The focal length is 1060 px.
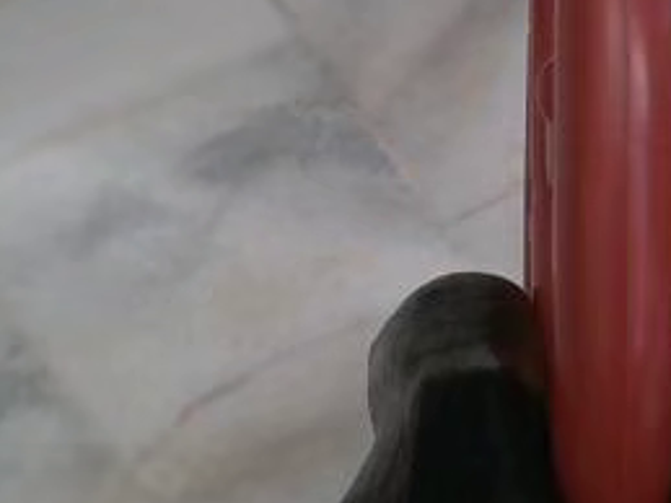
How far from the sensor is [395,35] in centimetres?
82.9

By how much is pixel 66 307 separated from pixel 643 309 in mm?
741

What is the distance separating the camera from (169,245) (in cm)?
78.3

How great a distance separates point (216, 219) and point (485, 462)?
730mm

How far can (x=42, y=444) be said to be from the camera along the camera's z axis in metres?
0.747

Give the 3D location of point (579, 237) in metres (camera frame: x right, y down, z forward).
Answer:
(0.015, -0.001, 0.061)

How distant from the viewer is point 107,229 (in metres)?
0.786

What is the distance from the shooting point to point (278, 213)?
789 mm

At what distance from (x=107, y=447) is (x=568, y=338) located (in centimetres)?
71.6

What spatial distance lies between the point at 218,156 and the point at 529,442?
74.5cm

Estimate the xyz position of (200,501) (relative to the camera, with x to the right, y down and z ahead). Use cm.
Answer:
(-9.0, 17.1, 73.8)

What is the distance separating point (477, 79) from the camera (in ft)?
2.689

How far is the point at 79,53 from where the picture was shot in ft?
2.723

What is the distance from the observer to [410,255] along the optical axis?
30.80 inches

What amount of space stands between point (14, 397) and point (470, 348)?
0.722m

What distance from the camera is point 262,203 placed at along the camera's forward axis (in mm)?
792

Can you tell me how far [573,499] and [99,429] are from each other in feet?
2.349

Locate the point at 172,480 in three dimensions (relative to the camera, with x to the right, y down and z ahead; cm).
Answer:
(-10.9, 15.7, 74.1)
